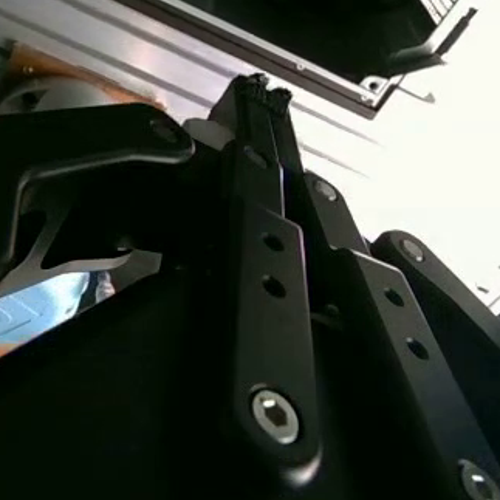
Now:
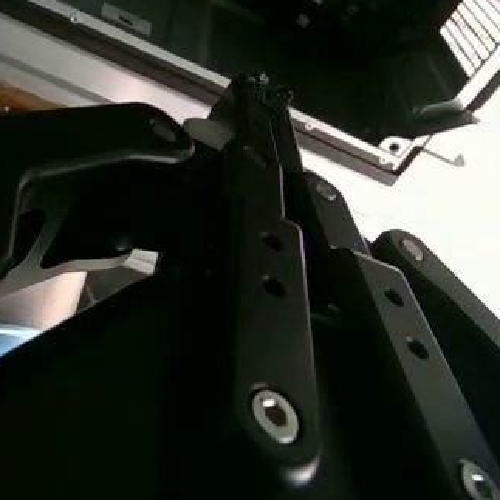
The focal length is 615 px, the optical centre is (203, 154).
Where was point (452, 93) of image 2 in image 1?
[423, 39]
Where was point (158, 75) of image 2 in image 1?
[172, 20]
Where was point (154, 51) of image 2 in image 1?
[168, 0]
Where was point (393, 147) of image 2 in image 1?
[373, 86]
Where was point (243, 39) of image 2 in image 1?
[244, 0]
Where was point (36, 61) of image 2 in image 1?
[58, 26]
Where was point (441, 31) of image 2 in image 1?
out of view
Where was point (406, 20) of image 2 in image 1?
out of view
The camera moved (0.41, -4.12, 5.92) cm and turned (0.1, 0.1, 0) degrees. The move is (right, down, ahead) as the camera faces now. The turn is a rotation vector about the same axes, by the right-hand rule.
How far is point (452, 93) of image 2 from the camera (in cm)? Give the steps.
Match in image 1: (423, 39)
Lens distortion: small
Corrected for the turn = (423, 39) rotated by (-0.1, -0.1, 0) degrees = (422, 40)
Parallax in y = 40 − 93 = -53 px
Pixels from centre = 40 − 154 = -114 px
Depth = (focal length × move down − pixels from centre × move ahead) ÷ parallax = (615 × (-4.12) − (-114) × 5.92) ÷ (-53) = (-2533.8 − (-674.88)) ÷ (-53) = -1858.92 ÷ (-53) = 35.1 cm
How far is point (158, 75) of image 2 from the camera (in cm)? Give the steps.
Match in image 1: (172, 20)
Lens distortion: small
Corrected for the turn = (172, 20) rotated by (-0.1, -0.1, 0) degrees = (171, 21)
Parallax in y = 21 − 75 = -54 px
Pixels from centre = 21 − 154 = -133 px
Depth = (focal length × move down − pixels from centre × move ahead) ÷ parallax = (615 × (-4.12) − (-133) × 5.92) ÷ (-54) = (-2533.8 − (-787.36)) ÷ (-54) = -1746.44 ÷ (-54) = 32.3 cm
